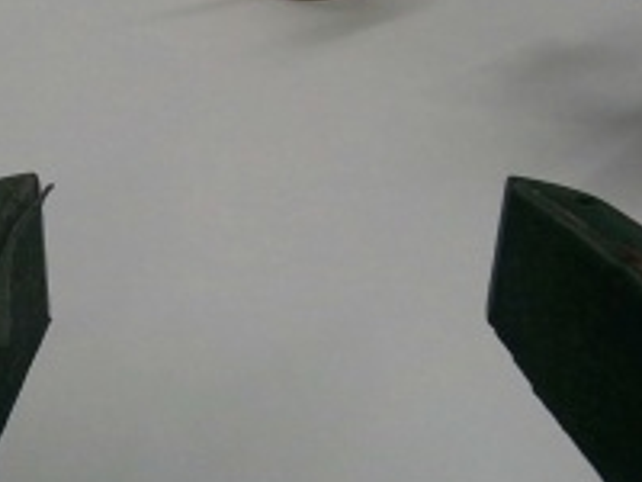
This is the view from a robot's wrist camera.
The distance between the lens and the point at (499, 30) is 16.5 inches.
The distance between the lens and the point at (296, 187) is 10.5 inches.
The distance between the lens and the point at (52, 130) is 9.7 inches.
The distance between the lens and the point at (139, 361) is 7.6 inches.
